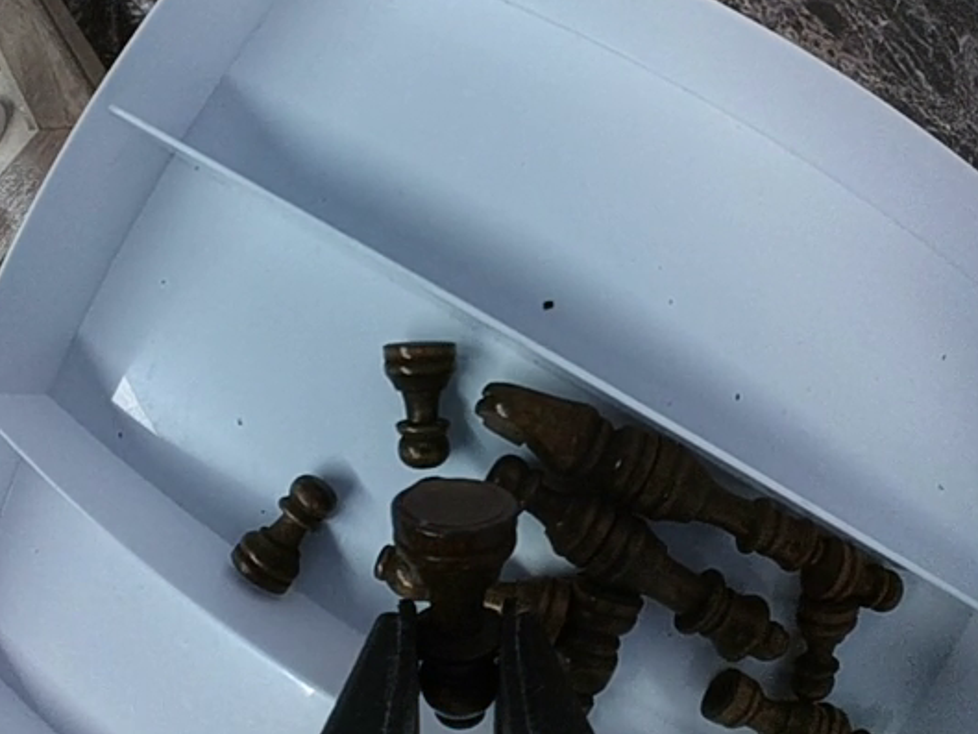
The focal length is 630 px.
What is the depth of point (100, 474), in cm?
13.7
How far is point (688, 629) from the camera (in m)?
0.12
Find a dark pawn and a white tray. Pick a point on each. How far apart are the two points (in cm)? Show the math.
Dark pawn: at (420, 367), depth ≈ 13.4 cm
White tray: at (407, 111), depth ≈ 15.2 cm
Gap across the image ≈ 6.2 cm
Depth gap = 15.2 − 13.4 = 1.8 cm
Straight-line distance = √(gap across the image² + depth gap²) = √(6.2² + 1.8²) = 6.5 cm
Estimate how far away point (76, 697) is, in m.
0.14
